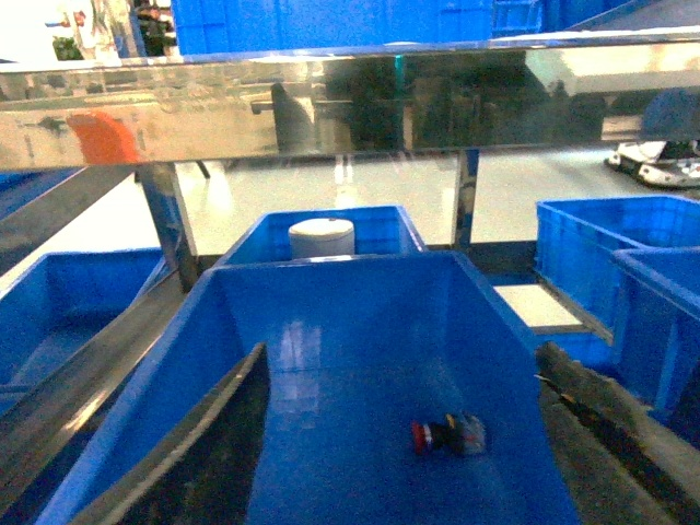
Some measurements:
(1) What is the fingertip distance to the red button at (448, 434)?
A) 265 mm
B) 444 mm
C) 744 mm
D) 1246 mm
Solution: B)
